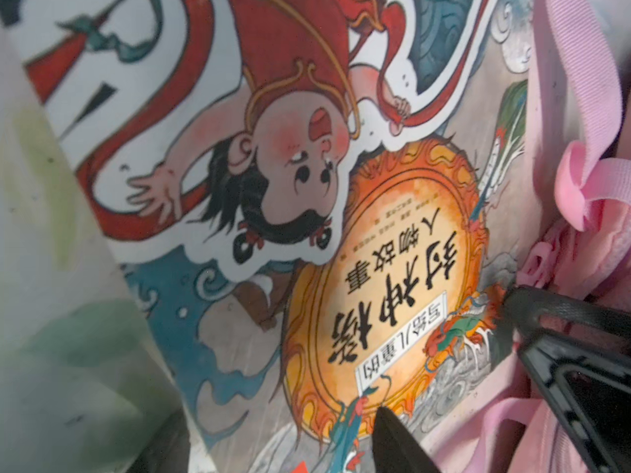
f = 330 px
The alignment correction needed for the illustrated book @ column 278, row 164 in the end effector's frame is 0.001 meters to the right and 0.062 meters up.
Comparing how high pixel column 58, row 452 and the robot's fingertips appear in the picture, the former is lower.
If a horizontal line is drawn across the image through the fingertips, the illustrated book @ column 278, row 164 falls above it.
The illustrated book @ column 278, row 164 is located 0.067 meters from the end effector's fingertips.
